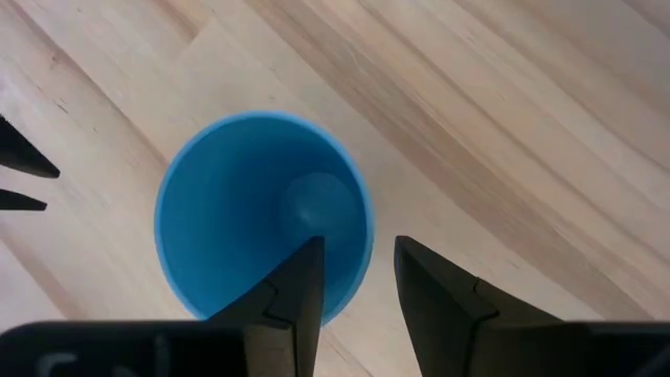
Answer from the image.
The estimated depth of the point at (643, 185) from the camera is 190 millimeters.
Looking at the point at (560, 63) and the point at (104, 274), what sits nearer the lens is the point at (560, 63).
Measured from the camera, the point at (464, 151) is 205 millimeters away.
